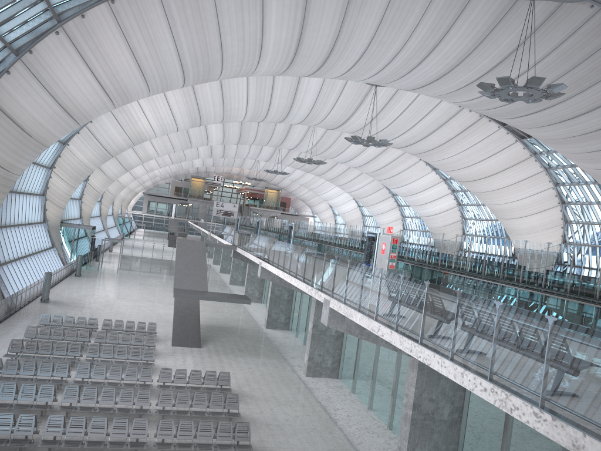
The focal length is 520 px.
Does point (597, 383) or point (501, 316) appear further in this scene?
point (501, 316)

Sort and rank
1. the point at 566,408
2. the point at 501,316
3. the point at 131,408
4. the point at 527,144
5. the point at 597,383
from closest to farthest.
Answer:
the point at 597,383, the point at 566,408, the point at 501,316, the point at 131,408, the point at 527,144

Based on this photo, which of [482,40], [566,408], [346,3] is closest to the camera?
[566,408]

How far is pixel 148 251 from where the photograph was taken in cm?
5030

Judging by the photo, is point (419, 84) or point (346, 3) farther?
point (419, 84)

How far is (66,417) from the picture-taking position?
15776mm

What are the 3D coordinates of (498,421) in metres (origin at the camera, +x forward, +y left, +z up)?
(13.12, -4.99, -4.93)

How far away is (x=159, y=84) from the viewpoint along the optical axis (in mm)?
28477

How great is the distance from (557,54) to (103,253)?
42645 mm

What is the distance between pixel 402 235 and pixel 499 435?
11934 mm

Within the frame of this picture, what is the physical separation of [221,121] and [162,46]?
23274 millimetres

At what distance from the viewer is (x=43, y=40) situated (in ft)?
73.7

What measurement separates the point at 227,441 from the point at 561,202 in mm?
46345

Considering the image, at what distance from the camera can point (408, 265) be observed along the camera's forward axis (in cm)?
1971

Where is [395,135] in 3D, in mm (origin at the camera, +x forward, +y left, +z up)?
(50826, -9313, 8740)

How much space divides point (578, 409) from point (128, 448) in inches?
456

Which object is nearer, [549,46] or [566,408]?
[566,408]

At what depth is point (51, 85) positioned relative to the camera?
2439 cm

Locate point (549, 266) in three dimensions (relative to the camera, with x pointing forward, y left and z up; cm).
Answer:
(1470, -704, -117)

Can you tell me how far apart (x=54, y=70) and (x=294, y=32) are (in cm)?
1173

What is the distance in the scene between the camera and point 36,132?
85.8 feet

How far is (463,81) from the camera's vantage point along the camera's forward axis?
32447mm

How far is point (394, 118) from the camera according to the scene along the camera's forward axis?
4778 centimetres
